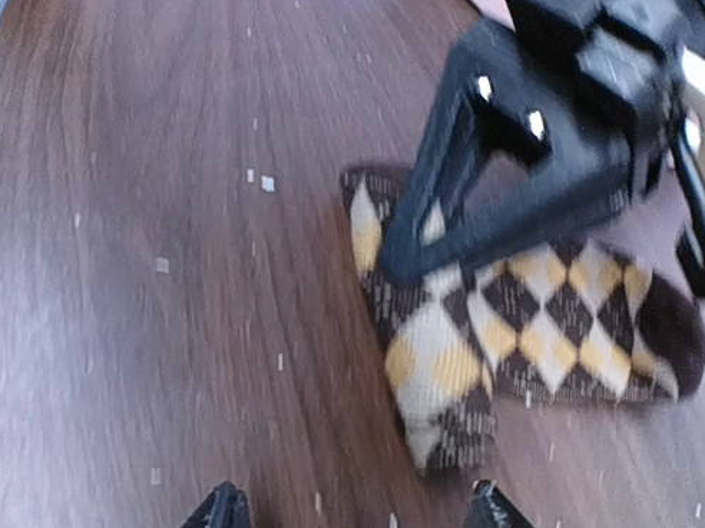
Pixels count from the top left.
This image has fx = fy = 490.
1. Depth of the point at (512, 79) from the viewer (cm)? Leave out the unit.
13.0
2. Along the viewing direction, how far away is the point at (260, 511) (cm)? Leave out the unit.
11.7
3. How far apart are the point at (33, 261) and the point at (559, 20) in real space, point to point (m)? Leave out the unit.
0.166
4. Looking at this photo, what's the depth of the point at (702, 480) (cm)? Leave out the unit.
16.9
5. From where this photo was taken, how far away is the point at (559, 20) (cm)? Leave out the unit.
10.5
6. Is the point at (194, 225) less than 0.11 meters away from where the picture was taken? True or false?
false
